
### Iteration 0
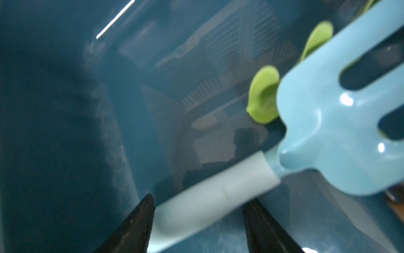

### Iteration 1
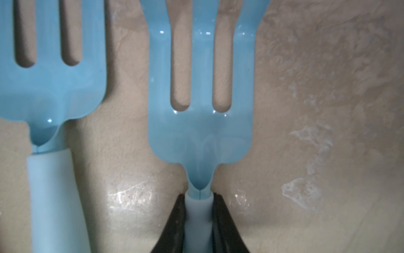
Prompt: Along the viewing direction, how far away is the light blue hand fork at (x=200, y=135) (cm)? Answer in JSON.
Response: {"value_cm": 9.3}

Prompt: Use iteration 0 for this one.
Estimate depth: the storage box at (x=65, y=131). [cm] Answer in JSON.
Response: {"value_cm": 11.8}

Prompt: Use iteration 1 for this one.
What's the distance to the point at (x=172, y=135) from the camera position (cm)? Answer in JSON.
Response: {"value_cm": 9.3}

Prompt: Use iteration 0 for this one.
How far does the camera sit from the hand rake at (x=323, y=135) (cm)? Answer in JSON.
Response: {"value_cm": 6.9}

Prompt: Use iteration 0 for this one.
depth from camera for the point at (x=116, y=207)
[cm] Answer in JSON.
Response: {"value_cm": 12.1}

